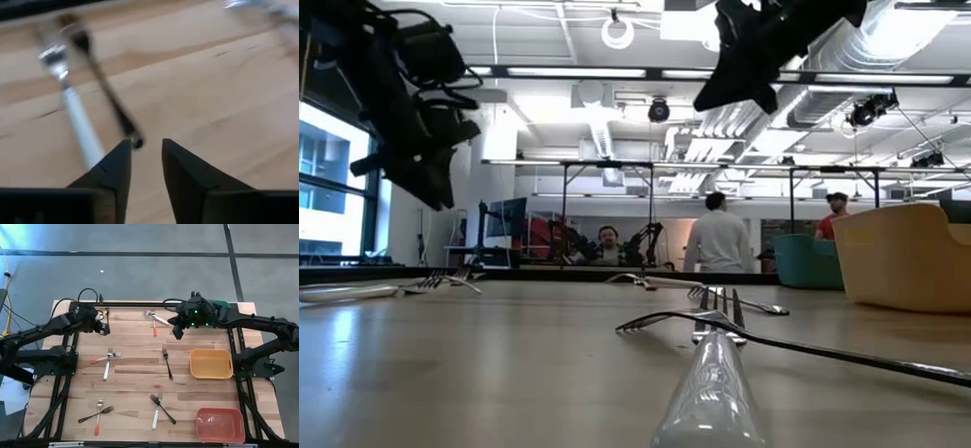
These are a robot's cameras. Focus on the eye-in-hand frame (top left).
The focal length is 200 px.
### Estimate how far from the lens the black-handled fork at column 108, row 93 is. I need it in cm. Tell me briefly.
The camera is 22.0 centimetres from the black-handled fork at column 108, row 93.

### Figure out the distance from the fingertips to the white-handled fork at column 76, row 115. I need it in cm. Tell me briefly.
Around 12.1 centimetres to the white-handled fork at column 76, row 115.

### How far laterally do the gripper fingers have to travel to be aligned with the black-handled fork at column 108, row 93 (cm)? Tell me briefly.
I'd say 3.5 centimetres left.

